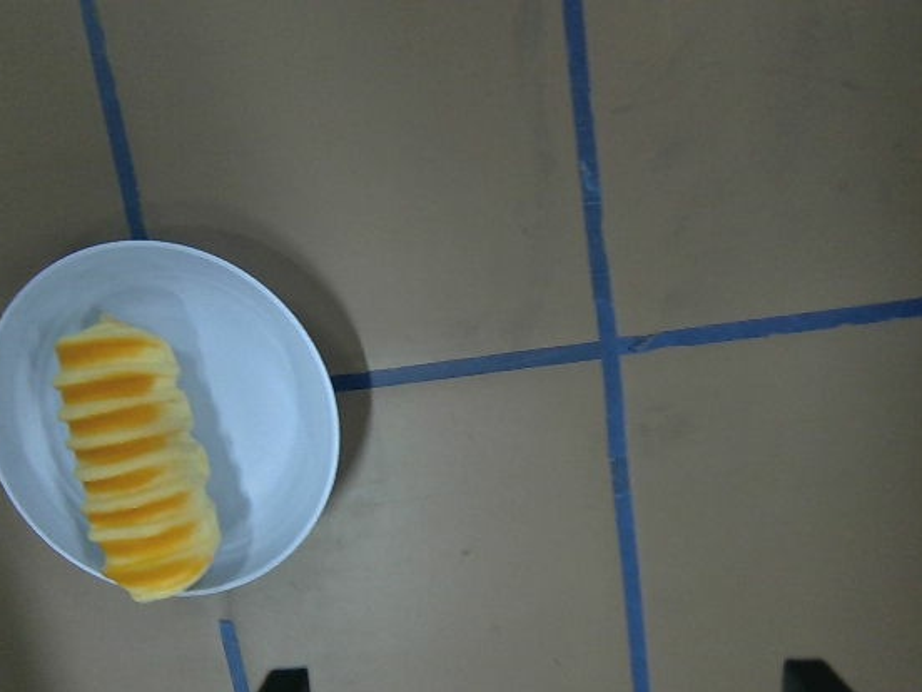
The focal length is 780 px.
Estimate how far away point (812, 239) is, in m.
0.399
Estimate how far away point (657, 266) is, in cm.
40.8
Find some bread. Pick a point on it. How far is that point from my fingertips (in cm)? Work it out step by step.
Where the fingertips would meet: at (541, 681), depth ≈ 16.0 cm
Bread: at (136, 460), depth ≈ 40.5 cm
Forward = object depth − fingertip depth = 40.5 − 16.0 = 24.5 cm
Right of the fingertips ≈ -19.4 cm
Down from the fingertips ≈ -2.7 cm
Straight-line distance = √(forward² + right² + down²) = √(24.5² + (-19.4)² + (-2.7)²) = 31.4 cm
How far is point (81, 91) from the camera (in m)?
0.406
